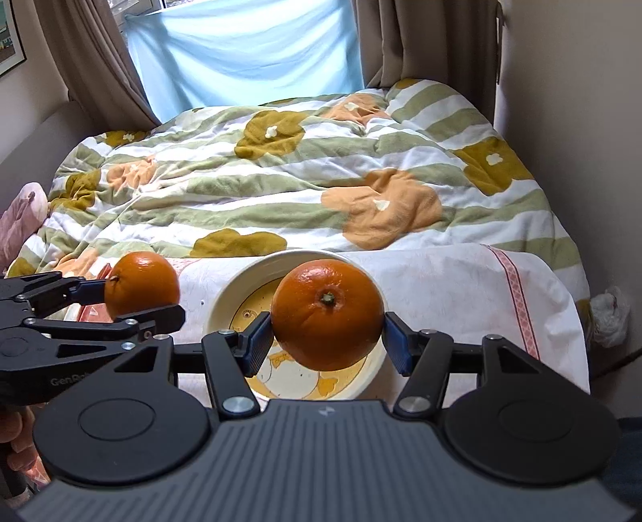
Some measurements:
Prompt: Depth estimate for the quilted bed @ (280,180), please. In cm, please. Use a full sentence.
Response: The estimated depth of the quilted bed @ (280,180) from the camera is 80.0 cm.

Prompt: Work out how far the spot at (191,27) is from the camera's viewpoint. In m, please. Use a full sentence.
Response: The camera is separated from the spot at (191,27) by 1.065 m.

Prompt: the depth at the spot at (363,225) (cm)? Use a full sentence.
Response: The spot at (363,225) sits 65.6 cm from the camera.

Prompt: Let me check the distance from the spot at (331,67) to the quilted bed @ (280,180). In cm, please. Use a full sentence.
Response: The quilted bed @ (280,180) lies at a distance from the spot at (331,67) of about 83.7 cm.

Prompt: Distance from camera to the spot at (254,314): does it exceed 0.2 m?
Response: Yes

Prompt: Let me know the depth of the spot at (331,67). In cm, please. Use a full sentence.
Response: The spot at (331,67) lies at roughly 125.9 cm from the camera.

